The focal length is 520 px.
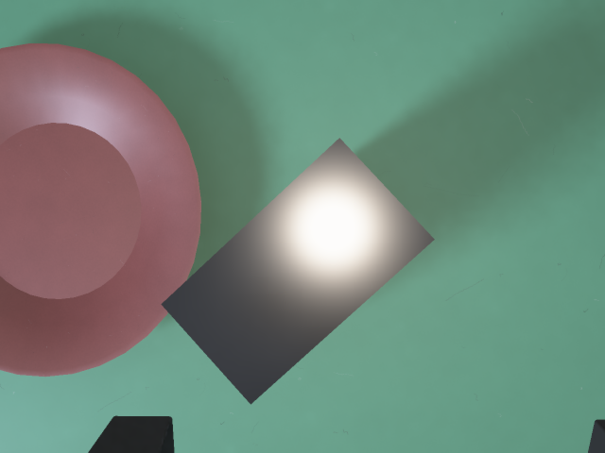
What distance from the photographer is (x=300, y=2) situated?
0.252m

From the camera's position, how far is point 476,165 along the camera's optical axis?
247 mm

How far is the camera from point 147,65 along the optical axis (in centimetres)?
25.8

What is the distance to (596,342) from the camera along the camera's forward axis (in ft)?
0.802

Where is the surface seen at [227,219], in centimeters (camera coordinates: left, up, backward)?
(3.7, 0.3, -25.7)

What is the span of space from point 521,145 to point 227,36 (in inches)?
5.96

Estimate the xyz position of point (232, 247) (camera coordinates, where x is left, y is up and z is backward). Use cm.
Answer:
(2.5, -0.7, -18.0)

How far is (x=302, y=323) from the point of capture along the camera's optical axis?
0.586 ft

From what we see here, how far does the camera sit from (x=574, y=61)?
0.243 metres

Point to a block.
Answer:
[297, 271]

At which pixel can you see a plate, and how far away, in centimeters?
(43, 209), 25.9 centimeters

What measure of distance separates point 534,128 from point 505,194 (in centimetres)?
3.4

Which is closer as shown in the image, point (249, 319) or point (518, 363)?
point (249, 319)

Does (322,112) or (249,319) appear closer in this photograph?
(249,319)

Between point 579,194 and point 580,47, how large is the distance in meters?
0.069

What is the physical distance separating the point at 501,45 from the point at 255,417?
0.215 meters

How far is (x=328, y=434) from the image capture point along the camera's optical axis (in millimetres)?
255

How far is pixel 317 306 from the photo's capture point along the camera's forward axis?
0.585 ft
